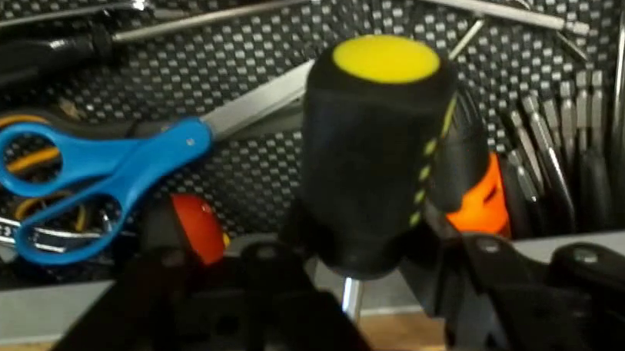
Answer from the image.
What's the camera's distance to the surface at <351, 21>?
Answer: about 26.0 centimetres
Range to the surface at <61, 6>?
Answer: about 25.5 centimetres
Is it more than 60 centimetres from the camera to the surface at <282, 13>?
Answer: no
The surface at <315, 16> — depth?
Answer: about 25.9 centimetres
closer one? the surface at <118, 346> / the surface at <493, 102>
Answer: the surface at <118, 346>
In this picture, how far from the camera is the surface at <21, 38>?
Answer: about 24.8 centimetres
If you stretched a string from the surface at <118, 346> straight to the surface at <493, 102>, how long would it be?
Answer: about 22.6 centimetres
